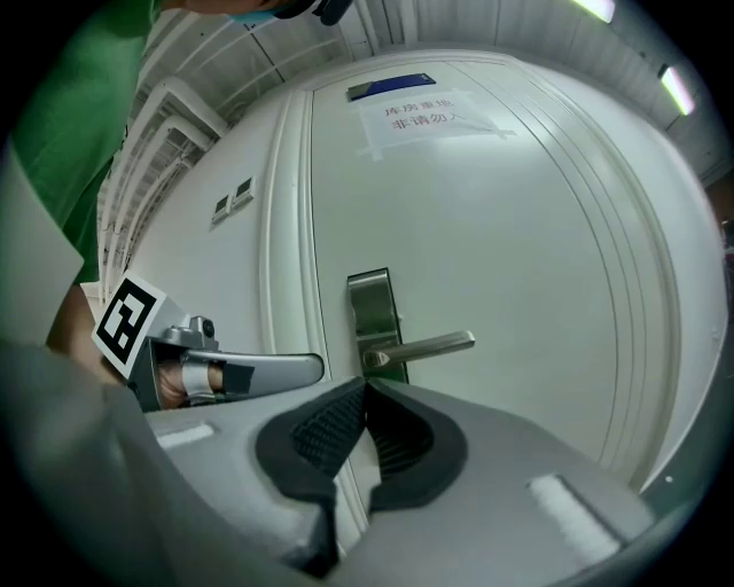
Could you estimate how far the point at (410, 188) is from the camera?
A: 28.4 centimetres
B: 76.0 centimetres
C: 46.4 centimetres
-> A
The point at (280, 269) is how far from the camera?
A: 44.1 centimetres
B: 30.9 centimetres
-> B
How far is the point at (521, 382) from me, looking through this camera?
A: 29.0 centimetres
B: 13.5 centimetres
C: 19.8 centimetres
-> C
Which one's further back, the point at (516, 206) or the point at (284, 189)?
A: the point at (516, 206)
B: the point at (284, 189)
-> B
What's the distance to the point at (520, 214) from the camera position?
A: 11.6 centimetres
B: 5.9 centimetres
C: 23.0 centimetres
-> C
What's the z-distance of the point at (327, 272) from the camera?
A: 30.0 centimetres
B: 16.0 centimetres
-> A
What is the true 3D distance from the point at (520, 214) to the point at (521, 382)?
A: 45.7 centimetres
B: 27.9 centimetres
C: 74.9 centimetres
-> B
